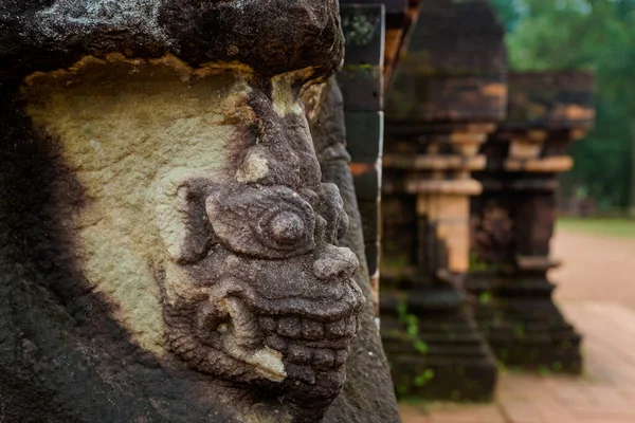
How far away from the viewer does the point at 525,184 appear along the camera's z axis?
380 centimetres

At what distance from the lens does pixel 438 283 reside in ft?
10.7

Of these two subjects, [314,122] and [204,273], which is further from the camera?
[314,122]

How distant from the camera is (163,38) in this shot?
2.32ft

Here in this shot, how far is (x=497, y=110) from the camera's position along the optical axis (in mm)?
3158

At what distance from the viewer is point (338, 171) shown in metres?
1.15

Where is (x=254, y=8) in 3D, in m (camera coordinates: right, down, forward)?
(-0.08, -0.25, 0.70)

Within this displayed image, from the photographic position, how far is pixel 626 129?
1753cm

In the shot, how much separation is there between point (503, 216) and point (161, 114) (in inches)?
137

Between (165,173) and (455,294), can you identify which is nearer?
(165,173)

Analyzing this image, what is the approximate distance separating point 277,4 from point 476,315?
11.2ft

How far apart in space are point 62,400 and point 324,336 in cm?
36

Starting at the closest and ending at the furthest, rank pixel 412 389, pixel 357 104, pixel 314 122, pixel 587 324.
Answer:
pixel 314 122 < pixel 357 104 < pixel 412 389 < pixel 587 324

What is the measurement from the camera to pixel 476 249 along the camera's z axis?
156 inches

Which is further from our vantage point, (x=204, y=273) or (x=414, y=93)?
(x=414, y=93)

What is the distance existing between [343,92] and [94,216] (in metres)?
0.90

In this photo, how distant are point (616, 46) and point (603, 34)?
81cm

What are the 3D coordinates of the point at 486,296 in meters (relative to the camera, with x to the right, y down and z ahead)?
(1.12, 0.57, 3.86)

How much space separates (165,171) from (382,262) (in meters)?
2.65

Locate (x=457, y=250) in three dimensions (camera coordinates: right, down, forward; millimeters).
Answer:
(812, 224, 3355)

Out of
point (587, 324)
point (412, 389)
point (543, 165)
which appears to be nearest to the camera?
point (412, 389)

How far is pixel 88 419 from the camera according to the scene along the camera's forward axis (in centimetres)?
78

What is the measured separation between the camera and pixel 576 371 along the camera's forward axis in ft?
11.8
